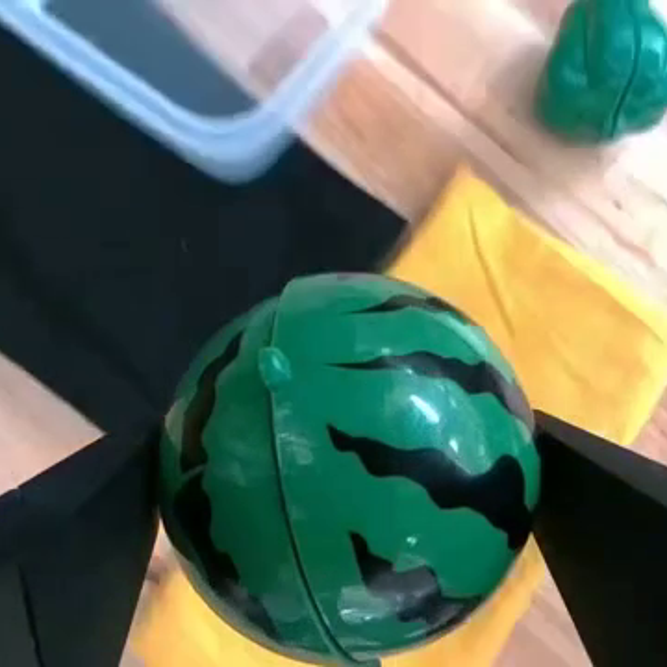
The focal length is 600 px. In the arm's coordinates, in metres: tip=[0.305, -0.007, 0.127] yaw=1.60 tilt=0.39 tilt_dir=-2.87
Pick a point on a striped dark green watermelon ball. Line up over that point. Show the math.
Striped dark green watermelon ball: at (345, 486)
Going straight down, the gripper lands at: (348, 436)
Error right in the image ~ 0.000 m
Error up in the image ~ -0.002 m
Image right, in the arm's axes = (cos(yaw), sin(yaw)) = (cos(1.60), sin(1.60)) = (-0.029, 1.000)
Image up, in the arm's axes = (-sin(yaw), cos(yaw)) = (-1.000, -0.029)
Move = error right * image right + error up * image up = 0.000 * (-0.029, 1.000) + (-0.002) * (-1.000, -0.029) = (0.002, 0.000) m
Target = tip + move = (0.305, -0.007) + (0.002, 0.000) = (0.307, -0.007) m
Length of the move = sqrt(0.002**2 + 0.000**2) = 0.002 m
Lined up before the move (within 0.02 m)? 0.002 < 0.02, so yes
